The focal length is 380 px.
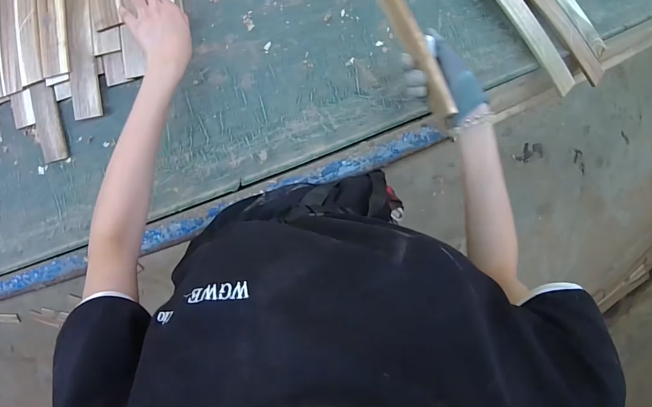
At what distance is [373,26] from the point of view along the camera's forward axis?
0.504 m

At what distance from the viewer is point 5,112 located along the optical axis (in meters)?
0.438

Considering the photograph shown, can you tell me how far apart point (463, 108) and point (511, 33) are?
9.87 inches

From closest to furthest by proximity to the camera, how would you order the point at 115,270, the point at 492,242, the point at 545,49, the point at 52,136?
1. the point at 115,270
2. the point at 492,242
3. the point at 52,136
4. the point at 545,49

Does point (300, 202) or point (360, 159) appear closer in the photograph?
point (300, 202)

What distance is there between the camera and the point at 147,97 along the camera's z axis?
0.356m

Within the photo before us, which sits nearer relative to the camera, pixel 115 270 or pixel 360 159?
pixel 115 270

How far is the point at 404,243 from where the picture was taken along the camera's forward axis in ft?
0.793

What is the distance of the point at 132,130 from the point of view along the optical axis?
1.125 ft

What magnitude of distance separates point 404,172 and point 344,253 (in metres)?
1.230

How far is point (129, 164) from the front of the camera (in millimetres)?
337

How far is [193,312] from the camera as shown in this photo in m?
0.202

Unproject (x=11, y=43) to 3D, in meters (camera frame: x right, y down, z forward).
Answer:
(-0.474, -0.224, 0.389)

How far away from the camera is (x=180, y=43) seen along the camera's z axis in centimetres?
37.7

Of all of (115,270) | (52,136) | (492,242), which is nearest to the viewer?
(115,270)

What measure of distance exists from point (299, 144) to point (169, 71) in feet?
0.649

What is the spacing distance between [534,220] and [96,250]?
175.7 centimetres

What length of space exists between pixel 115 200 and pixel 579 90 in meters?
1.893

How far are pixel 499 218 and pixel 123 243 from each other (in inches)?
15.38

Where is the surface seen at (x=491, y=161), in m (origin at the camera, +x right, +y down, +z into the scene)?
(0.189, -0.041, 0.402)

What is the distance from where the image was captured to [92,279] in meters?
0.281

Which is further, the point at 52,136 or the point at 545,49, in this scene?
the point at 545,49

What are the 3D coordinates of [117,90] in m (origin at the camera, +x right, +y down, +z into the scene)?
(-0.302, -0.156, 0.473)
